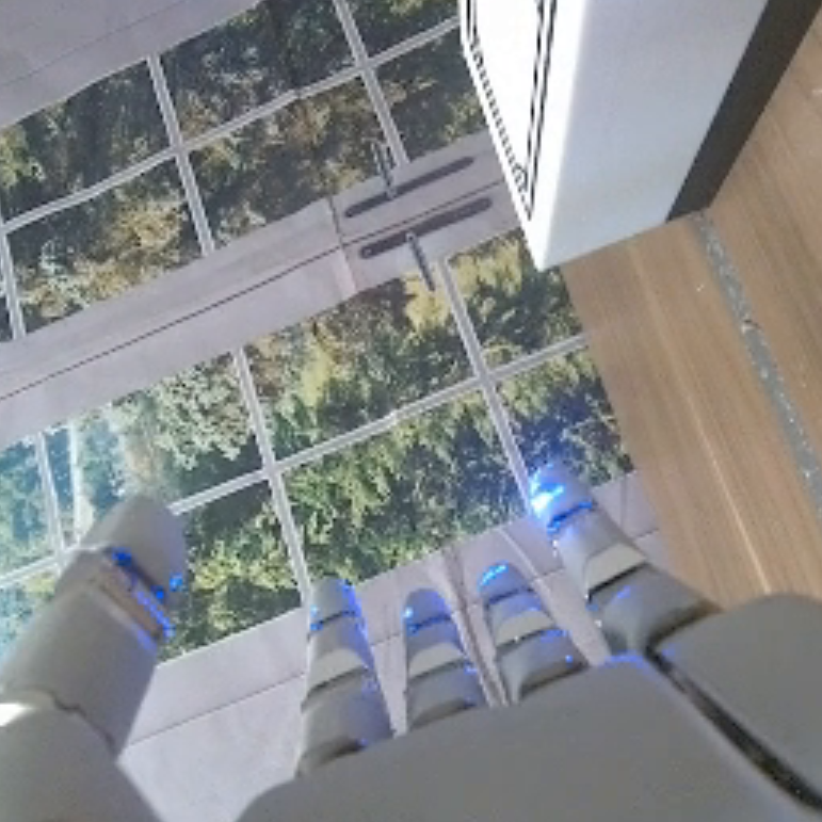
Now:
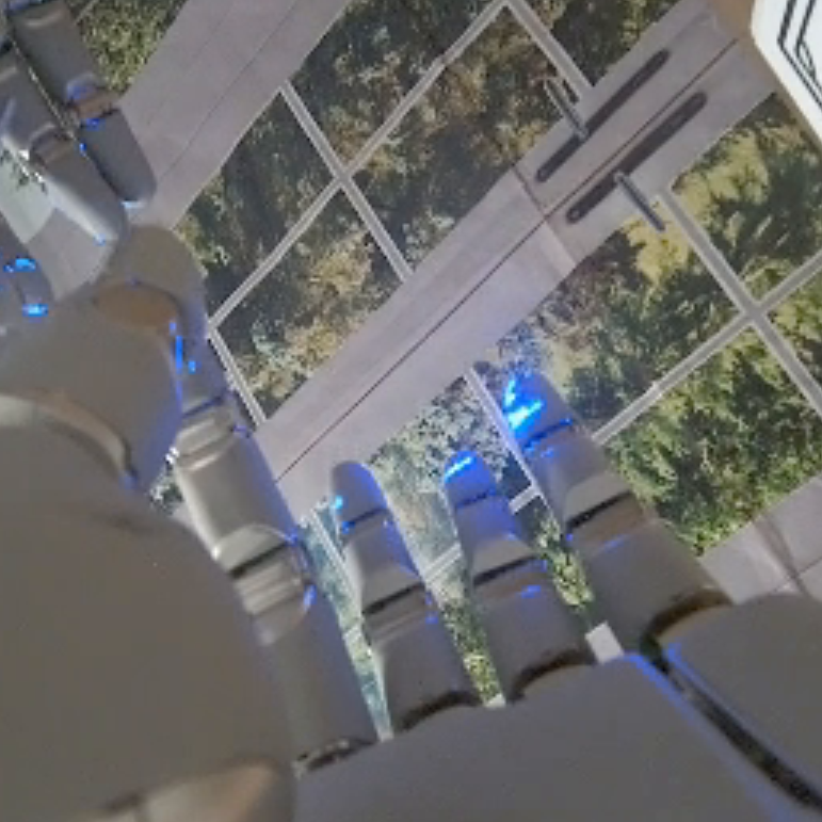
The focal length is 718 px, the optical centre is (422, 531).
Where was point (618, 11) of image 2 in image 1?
[444, 116]
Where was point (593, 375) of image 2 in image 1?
[345, 389]
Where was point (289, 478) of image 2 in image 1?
[28, 394]
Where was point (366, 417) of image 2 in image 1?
[125, 361]
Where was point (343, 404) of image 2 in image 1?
[108, 343]
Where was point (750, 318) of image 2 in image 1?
[481, 382]
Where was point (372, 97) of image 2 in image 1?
[227, 97]
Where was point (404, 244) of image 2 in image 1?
[216, 225]
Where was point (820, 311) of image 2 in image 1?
[534, 395]
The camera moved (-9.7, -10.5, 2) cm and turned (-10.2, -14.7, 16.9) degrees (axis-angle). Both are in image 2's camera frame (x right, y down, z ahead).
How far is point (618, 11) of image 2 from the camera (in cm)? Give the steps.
Match in image 1: (444, 116)
Lens distortion: small, but non-square pixels can throw off triangulation
Depth ~ 56.3 cm
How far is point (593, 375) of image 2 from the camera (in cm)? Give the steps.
Match in image 1: (345, 389)
Lens distortion: small, but non-square pixels can throw off triangulation
Depth ~ 57.8 cm
